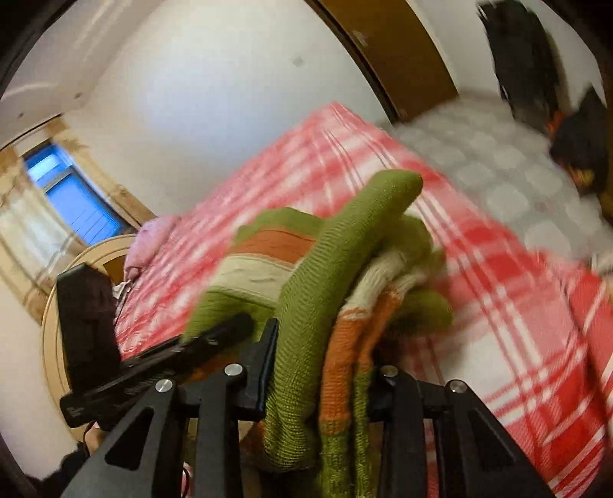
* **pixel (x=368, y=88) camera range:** 1.72 m.
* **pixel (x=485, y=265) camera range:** 0.15 m.
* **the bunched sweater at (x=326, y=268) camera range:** 0.09 m.
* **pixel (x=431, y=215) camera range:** 0.22 m.
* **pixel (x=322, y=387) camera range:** 0.08 m.
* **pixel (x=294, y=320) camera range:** 0.09 m.
